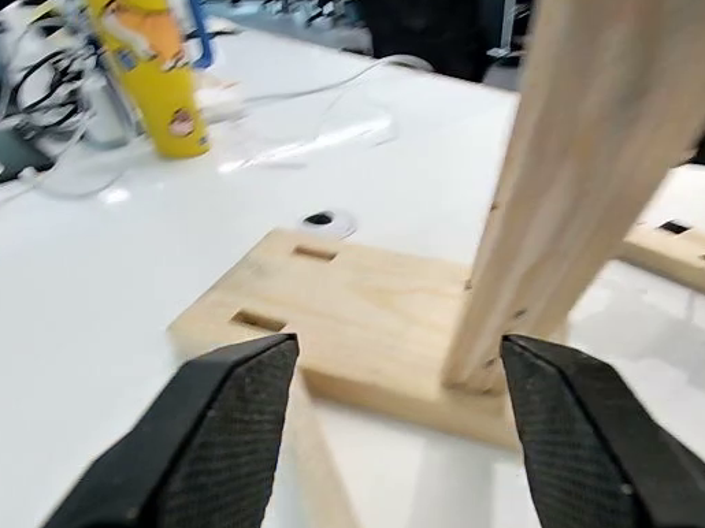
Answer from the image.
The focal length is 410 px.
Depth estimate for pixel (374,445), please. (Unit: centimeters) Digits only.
21.3
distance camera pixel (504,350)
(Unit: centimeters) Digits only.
9.5
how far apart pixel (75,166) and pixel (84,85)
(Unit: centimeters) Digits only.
10.2
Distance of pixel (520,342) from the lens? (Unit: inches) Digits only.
3.4
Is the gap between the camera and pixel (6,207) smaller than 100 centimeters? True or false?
true
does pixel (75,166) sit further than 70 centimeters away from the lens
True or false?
false
